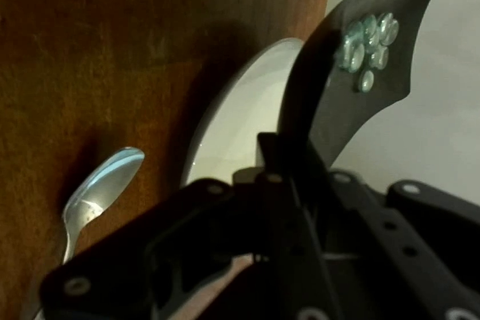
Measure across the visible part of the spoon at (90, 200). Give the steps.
Physical span ≈ 6.5 cm
Edge pixels: (65, 234), (133, 147)
Span in pixels = √((133 − 65)² + (234 − 147)²) = 110 px
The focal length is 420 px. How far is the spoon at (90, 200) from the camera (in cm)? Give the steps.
Depth = focal length × physical span / span in pixels = 420 × 6.5 / 110 = 24.8 cm
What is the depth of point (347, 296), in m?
0.084
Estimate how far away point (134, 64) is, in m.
0.250
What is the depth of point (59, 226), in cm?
25.1
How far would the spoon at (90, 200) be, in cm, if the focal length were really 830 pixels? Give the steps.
Depth = focal length × physical span / span in pixels = 830 × 6.5 / 110 = 49.0 cm
